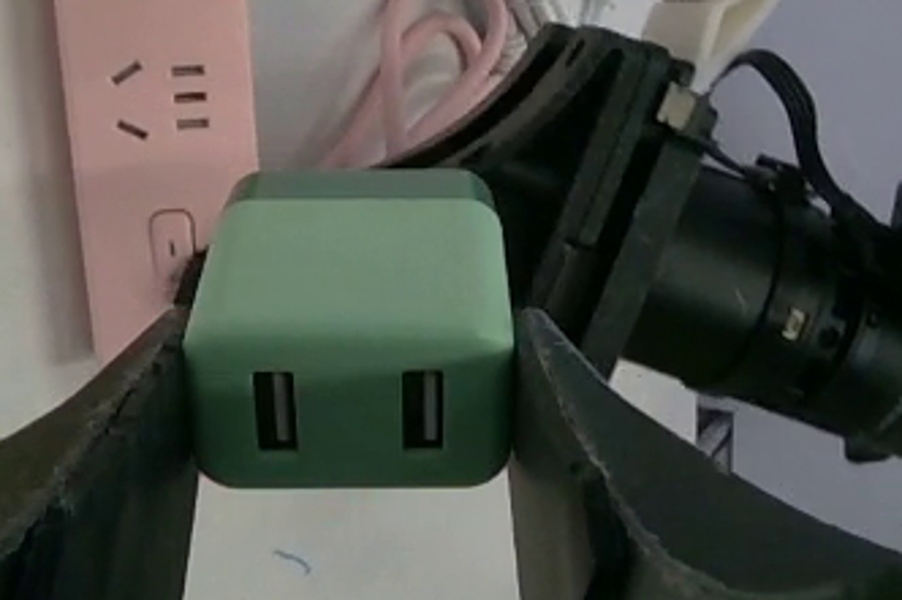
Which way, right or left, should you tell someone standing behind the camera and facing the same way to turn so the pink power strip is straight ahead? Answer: left
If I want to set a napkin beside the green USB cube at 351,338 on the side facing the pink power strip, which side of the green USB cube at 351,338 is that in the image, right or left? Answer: left
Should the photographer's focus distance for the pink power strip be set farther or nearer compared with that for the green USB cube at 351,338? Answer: farther
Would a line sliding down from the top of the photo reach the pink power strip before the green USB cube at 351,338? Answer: yes
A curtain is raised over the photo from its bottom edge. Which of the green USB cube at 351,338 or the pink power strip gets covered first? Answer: the green USB cube
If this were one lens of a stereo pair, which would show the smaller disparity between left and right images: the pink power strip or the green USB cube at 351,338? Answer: the pink power strip
